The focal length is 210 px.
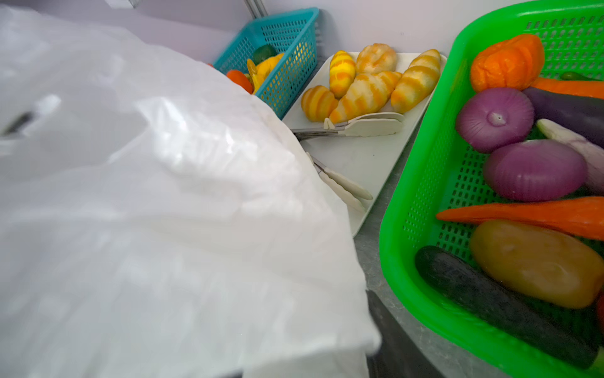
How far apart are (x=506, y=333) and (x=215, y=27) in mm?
745

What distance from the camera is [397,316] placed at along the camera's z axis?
0.812ft

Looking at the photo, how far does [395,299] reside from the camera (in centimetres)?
25.6

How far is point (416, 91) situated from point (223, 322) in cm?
39.8

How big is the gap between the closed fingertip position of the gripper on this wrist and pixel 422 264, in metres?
0.19

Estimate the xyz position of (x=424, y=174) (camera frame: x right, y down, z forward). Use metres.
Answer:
(0.131, -0.008, 0.233)

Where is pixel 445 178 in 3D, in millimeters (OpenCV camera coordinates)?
(187, -4, 283)

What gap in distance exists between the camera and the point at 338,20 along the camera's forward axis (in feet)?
1.57

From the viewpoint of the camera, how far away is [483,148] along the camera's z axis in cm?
26.3

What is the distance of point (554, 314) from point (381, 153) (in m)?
0.25

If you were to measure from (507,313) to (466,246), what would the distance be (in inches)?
2.91

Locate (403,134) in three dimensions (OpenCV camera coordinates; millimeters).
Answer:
(162, -73, 350)

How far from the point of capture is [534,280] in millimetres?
182

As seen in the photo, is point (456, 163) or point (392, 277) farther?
point (456, 163)

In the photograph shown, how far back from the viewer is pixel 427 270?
0.23 m

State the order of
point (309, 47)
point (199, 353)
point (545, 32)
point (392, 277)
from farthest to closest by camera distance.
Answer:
1. point (309, 47)
2. point (545, 32)
3. point (392, 277)
4. point (199, 353)

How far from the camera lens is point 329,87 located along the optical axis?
0.46 metres

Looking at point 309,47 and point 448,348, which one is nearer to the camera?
point 448,348

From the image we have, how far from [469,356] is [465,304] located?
5.5 centimetres

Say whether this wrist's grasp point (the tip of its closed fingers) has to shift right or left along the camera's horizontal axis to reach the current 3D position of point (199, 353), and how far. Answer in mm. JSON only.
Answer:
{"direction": "left", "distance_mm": 30}

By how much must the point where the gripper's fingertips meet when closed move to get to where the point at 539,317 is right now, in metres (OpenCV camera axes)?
(0.202, 0.058, 0.087)

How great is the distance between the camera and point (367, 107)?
37.9cm

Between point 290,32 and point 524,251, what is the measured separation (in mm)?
599

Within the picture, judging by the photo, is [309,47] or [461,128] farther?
[309,47]

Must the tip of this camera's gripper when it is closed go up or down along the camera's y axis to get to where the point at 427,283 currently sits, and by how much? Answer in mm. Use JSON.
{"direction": "down", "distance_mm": 52}

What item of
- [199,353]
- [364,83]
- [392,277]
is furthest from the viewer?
[364,83]

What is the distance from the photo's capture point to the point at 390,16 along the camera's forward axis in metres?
0.40
